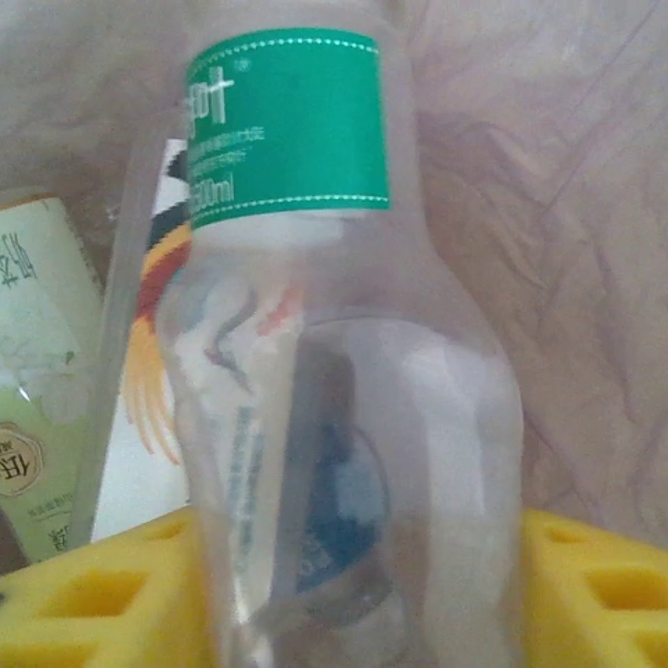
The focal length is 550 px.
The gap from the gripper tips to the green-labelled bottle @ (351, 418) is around 29 mm.
